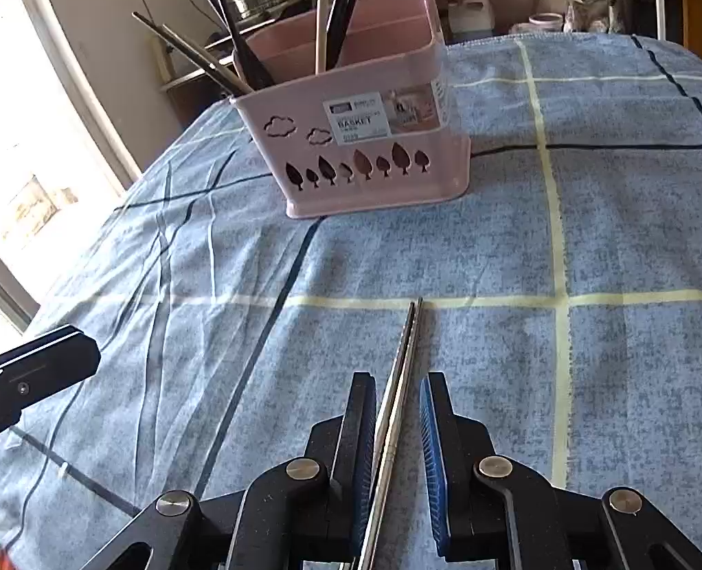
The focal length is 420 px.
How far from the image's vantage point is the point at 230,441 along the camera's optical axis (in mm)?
210

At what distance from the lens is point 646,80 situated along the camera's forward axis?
0.321 metres

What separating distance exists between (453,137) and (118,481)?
31.4 cm

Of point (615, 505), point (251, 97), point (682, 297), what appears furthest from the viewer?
point (251, 97)

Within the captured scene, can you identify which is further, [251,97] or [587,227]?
[251,97]

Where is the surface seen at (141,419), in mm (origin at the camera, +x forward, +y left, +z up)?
(241, 137, -86)

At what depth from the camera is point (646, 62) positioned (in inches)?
13.69

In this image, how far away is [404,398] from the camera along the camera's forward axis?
7.62 inches

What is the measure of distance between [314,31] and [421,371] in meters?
0.276

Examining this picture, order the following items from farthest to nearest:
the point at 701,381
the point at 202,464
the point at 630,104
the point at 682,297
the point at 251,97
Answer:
the point at 630,104, the point at 251,97, the point at 202,464, the point at 682,297, the point at 701,381

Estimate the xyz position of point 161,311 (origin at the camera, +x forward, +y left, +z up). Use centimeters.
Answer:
(31.2, 15.1, -2.1)

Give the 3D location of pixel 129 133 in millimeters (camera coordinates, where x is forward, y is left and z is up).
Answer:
(1344, 834, 551)

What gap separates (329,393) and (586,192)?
203 mm

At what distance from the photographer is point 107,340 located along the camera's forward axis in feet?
1.038

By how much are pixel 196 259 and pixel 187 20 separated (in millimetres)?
1671

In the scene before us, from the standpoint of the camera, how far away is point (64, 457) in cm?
23.8

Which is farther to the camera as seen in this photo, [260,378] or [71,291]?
[71,291]

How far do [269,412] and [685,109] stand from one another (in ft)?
1.345

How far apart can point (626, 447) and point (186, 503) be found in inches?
6.30

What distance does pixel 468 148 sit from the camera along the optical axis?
0.316 m

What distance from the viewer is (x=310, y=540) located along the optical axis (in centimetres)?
6.6

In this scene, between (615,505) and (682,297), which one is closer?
(615,505)

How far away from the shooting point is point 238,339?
10.24 inches
